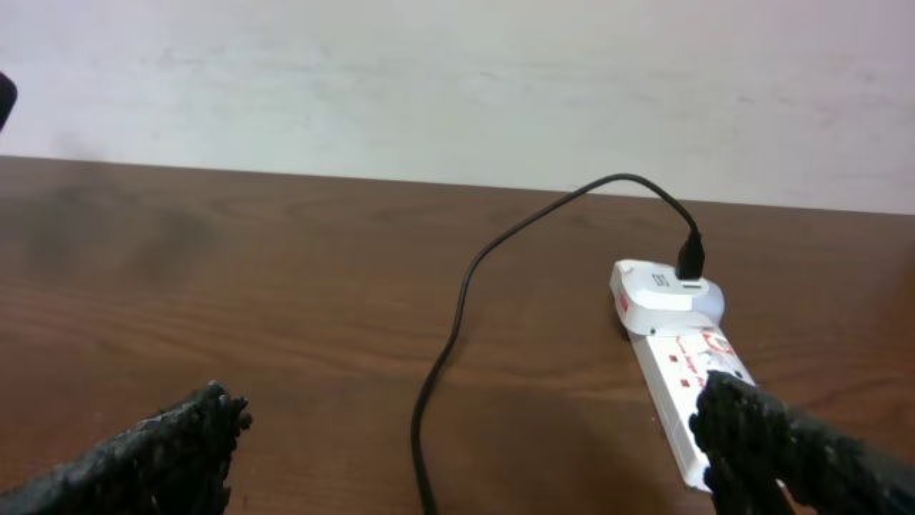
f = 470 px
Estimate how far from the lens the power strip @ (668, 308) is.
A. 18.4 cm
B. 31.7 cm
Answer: B.
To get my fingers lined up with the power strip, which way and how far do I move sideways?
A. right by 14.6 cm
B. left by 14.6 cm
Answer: A.
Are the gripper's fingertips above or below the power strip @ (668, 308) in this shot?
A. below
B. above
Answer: A.
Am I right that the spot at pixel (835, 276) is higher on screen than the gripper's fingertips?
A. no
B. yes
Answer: B.
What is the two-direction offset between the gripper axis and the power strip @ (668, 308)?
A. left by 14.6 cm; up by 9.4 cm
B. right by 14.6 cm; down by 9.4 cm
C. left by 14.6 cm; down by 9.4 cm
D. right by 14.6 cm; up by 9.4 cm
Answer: B.
